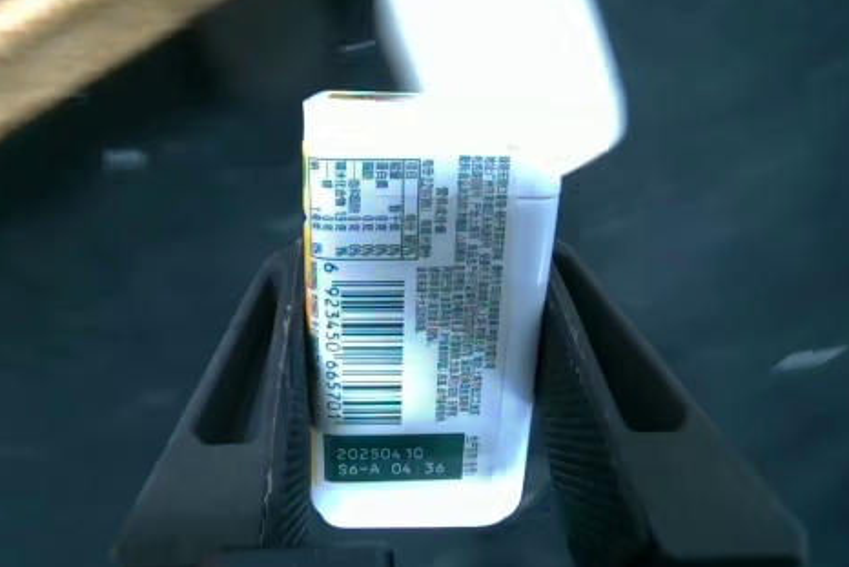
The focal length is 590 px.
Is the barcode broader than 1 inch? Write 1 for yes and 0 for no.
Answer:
0
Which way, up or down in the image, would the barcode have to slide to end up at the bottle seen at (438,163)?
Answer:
Up
